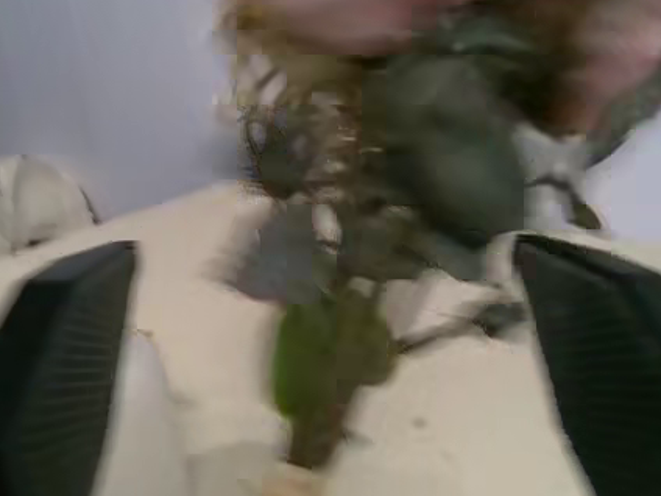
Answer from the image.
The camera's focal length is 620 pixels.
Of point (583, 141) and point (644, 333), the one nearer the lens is point (644, 333).
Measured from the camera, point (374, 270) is 113 mm away.
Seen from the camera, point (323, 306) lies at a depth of 117 mm.
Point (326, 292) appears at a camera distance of 115 mm.
